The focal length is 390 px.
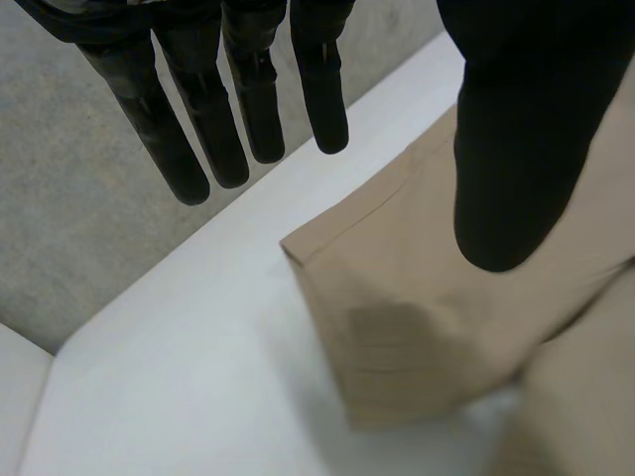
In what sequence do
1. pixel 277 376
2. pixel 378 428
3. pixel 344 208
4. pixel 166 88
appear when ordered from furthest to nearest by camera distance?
pixel 166 88 → pixel 344 208 → pixel 277 376 → pixel 378 428

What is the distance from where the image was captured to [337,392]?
0.300m

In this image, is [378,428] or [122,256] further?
[122,256]

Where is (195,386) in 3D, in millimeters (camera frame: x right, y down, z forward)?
(-118, 140, 375)

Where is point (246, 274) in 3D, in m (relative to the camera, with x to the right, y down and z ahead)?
(-0.087, 0.040, 0.472)

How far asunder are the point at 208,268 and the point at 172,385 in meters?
0.173

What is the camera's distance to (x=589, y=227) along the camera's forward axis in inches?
10.82

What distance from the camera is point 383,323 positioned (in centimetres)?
31.4

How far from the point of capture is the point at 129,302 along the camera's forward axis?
574 millimetres

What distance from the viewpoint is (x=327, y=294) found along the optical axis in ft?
1.223

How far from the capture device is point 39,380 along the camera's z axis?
0.533 metres

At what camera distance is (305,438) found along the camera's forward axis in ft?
0.938

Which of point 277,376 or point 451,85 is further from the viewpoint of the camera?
point 451,85

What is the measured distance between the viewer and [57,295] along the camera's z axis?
0.594 meters

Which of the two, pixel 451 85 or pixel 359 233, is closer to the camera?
pixel 359 233

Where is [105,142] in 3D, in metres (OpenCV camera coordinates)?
(-0.306, -0.143, 0.556)

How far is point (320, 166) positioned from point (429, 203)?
227 mm

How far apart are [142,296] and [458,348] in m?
0.469

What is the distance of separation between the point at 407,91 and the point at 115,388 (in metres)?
0.571

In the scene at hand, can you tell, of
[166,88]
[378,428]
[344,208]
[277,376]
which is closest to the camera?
[378,428]

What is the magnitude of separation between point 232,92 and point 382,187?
1.012 feet

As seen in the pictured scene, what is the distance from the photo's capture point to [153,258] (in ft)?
2.074

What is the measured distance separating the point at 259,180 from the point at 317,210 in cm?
19.2
